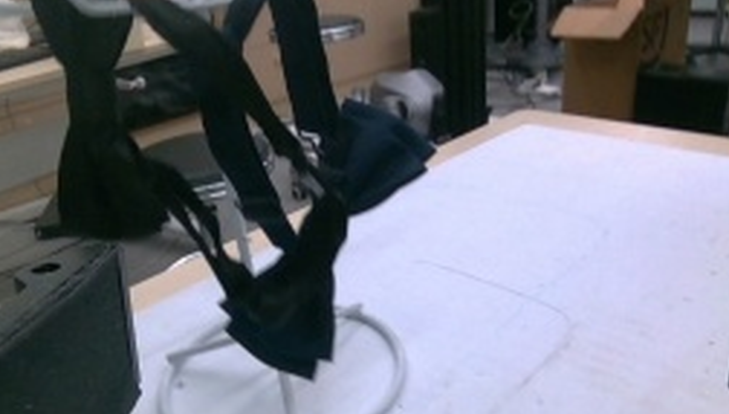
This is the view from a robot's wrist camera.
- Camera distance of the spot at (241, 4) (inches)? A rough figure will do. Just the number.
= 9
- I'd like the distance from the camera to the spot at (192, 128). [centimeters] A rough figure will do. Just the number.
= 276
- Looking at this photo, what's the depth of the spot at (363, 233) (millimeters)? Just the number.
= 508
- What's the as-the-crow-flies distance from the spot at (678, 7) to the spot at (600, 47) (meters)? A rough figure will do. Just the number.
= 0.33
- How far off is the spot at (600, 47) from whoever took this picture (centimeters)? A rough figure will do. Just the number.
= 226
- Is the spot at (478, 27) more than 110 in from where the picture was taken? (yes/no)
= no
